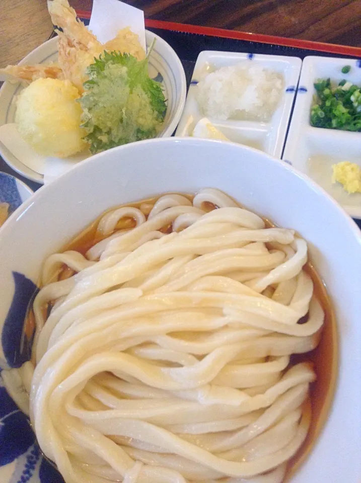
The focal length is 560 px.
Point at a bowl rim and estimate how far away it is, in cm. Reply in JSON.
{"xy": [199, 141], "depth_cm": 29.6}
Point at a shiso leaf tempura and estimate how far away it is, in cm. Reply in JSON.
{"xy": [120, 101], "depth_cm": 39.1}
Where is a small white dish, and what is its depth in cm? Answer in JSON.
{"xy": [246, 129], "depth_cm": 41.3}
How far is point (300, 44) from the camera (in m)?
0.44
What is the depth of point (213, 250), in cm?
30.2
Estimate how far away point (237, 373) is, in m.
0.27
